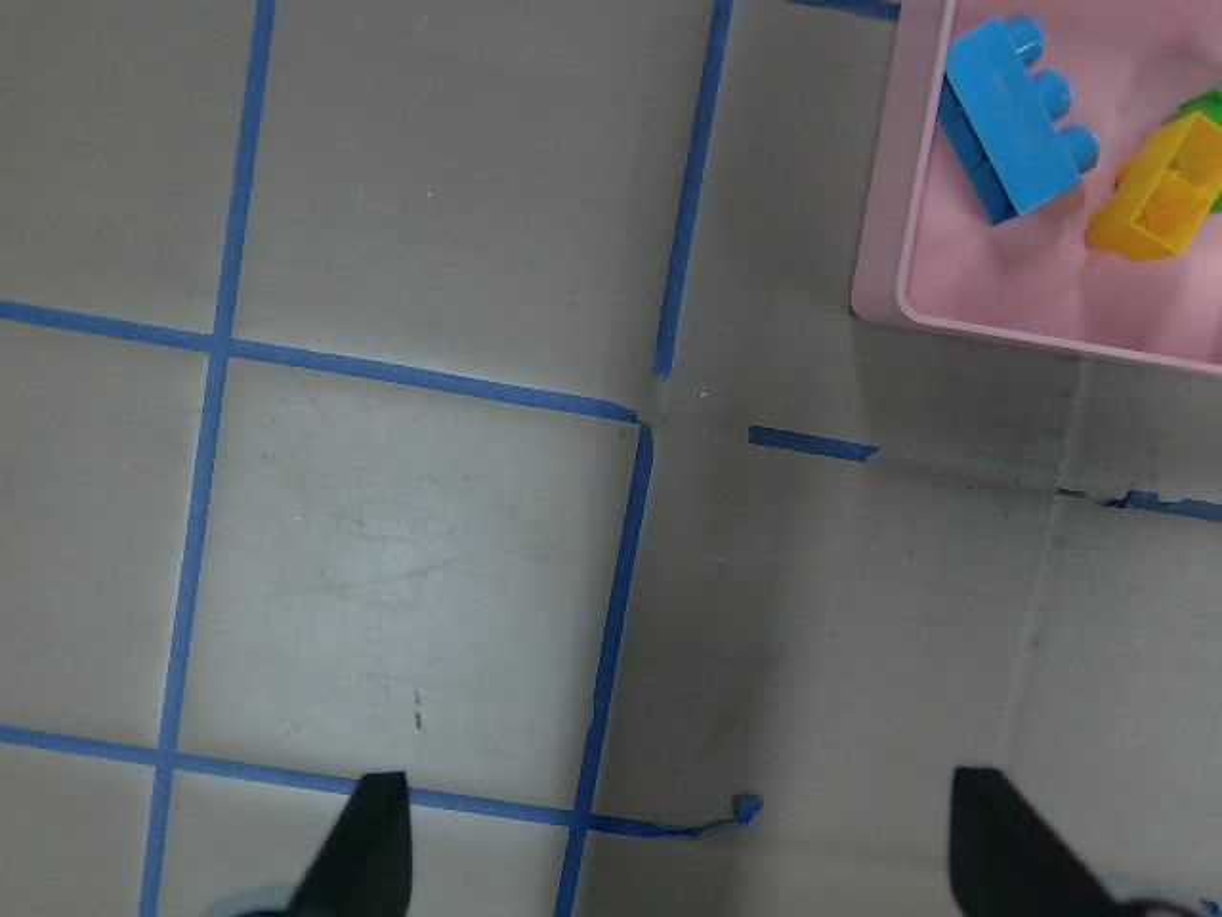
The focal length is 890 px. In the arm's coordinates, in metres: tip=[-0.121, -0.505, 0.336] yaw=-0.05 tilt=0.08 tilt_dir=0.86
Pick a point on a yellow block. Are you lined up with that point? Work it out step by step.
Yellow block: at (1169, 186)
Spot straight below the gripper: (615, 531)
Error right in the picture: about 0.280 m
Error up in the picture: about 0.175 m
Picture right, in the arm's axes = (cos(yaw), sin(yaw)) = (cos(-0.05), sin(-0.05)) = (0.999, -0.050)
Picture up, in the arm's axes = (-sin(yaw), cos(yaw)) = (0.050, 0.999)
Move = error right * picture right + error up * picture up = 0.280 * (0.999, -0.050) + 0.175 * (0.050, 0.999) = (0.288, 0.161) m
Target = tip + move = (-0.121, -0.505) + (0.288, 0.161) = (0.167, -0.344) m
Length of the move = sqrt(0.288^2 + 0.161^2) = 0.330 m
Lined up (within 0.02 m)? 0.330 >= 0.02, so no
